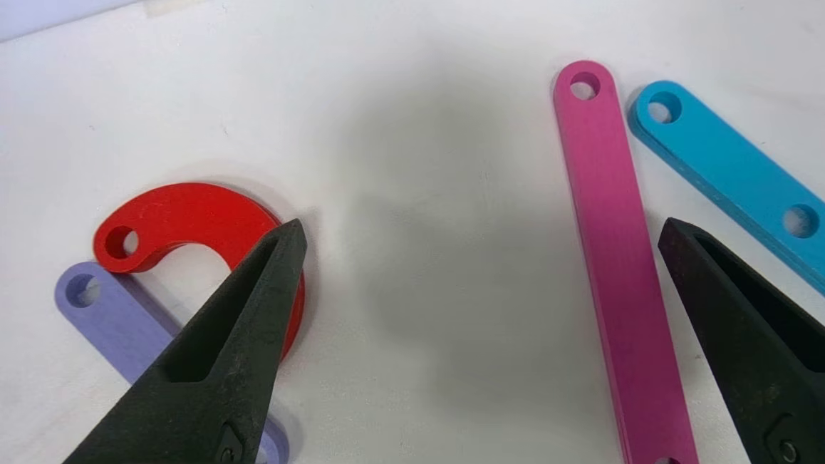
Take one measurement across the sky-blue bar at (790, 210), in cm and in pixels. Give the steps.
Physical size ~ 2.0 cm
Opposite edges: (763, 244), (808, 190)
Size in the image = sqrt((808 - 763)**2 + (244 - 190)**2) = 70 px
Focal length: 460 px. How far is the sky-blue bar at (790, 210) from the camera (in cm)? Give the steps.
Distance from the camera = focal length * physical size / size in the image = 460 * 2.0 / 70 = 13.1 cm
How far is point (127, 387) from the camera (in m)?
0.139
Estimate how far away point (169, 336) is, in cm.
13.5
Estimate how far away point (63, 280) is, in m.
0.139
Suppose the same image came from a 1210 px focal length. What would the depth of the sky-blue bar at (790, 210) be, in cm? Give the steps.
Distance from the camera = focal length * physical size / size in the image = 1210 * 2.0 / 70 = 34.6 cm
